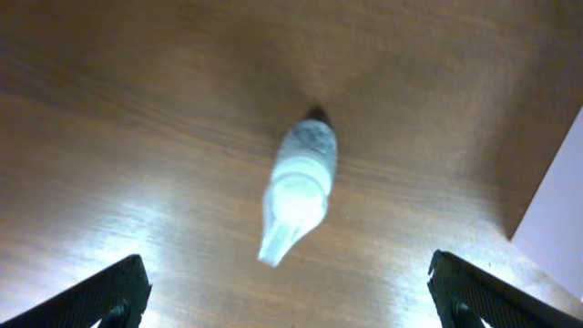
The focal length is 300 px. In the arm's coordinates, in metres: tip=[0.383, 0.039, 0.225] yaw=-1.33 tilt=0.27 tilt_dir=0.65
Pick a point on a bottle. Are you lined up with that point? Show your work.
Bottle: at (298, 189)
Where the gripper would land: (305, 196)
Error right in the picture ~ -0.004 m
Error up in the picture ~ 0.003 m
Picture right, in the arm's axes = (cos(yaw), sin(yaw)) = (cos(-1.33), sin(-1.33)) = (0.238, -0.971)
Picture up, in the arm's axes = (-sin(yaw), cos(yaw)) = (0.971, 0.238)
Move = error right * picture right + error up * picture up = -0.004 * (0.238, -0.971) + 0.003 * (0.971, 0.238) = (0.002, 0.005) m
New position = tip + move = (0.383, 0.039) + (0.002, 0.005) = (0.385, 0.044) m
Distance to move = sqrt(0.002**2 + 0.005**2) = 0.005 m
Lined up (within 0.02 m)? 0.005 < 0.02, so yes
